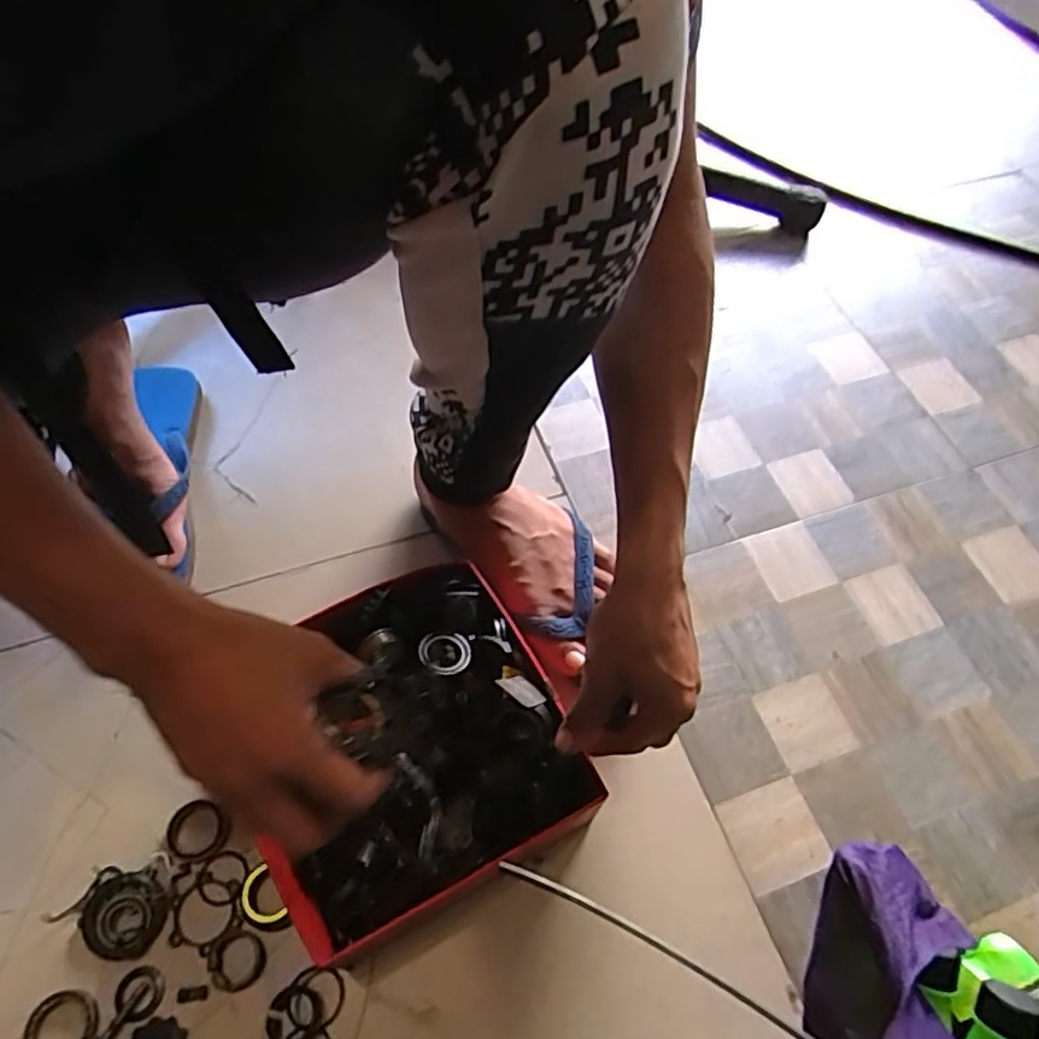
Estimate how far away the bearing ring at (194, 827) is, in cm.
51.6
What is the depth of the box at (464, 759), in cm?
50.8
